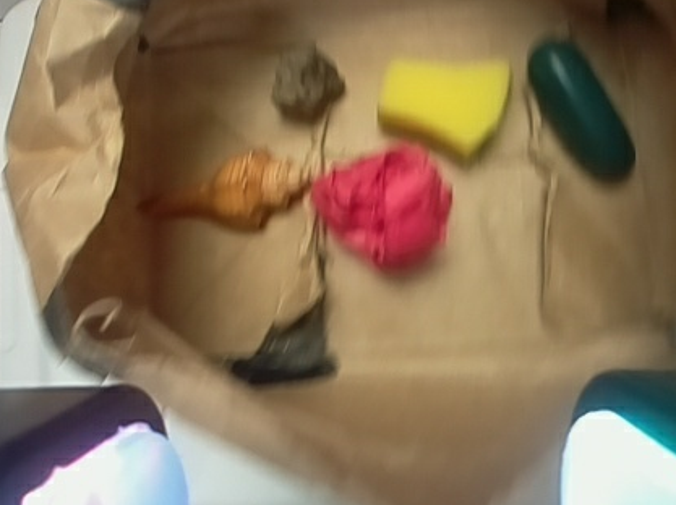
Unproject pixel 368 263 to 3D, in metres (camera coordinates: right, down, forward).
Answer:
(0.014, 0.005, 0.253)

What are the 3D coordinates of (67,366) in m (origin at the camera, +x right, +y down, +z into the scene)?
(-0.136, 0.058, 0.269)

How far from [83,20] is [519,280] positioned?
0.671 ft

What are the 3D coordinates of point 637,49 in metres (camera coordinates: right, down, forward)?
(0.146, -0.099, 0.246)

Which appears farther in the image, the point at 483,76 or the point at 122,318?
the point at 483,76

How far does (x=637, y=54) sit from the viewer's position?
0.246m

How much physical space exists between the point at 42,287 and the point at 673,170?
253mm

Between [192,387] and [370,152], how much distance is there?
0.520ft

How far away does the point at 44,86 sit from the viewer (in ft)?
0.530

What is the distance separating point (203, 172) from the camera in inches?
10.40

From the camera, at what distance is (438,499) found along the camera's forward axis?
14.1cm

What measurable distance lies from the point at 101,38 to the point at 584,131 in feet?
0.654

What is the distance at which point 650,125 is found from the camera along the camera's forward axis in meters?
0.242

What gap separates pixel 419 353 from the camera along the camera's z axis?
0.817ft

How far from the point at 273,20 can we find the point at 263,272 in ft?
0.421

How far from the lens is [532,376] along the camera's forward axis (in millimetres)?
237

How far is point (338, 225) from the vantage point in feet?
0.737

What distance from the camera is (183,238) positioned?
10.34 inches

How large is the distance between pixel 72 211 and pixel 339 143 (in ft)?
0.455

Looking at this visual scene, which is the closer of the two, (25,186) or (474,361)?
(25,186)
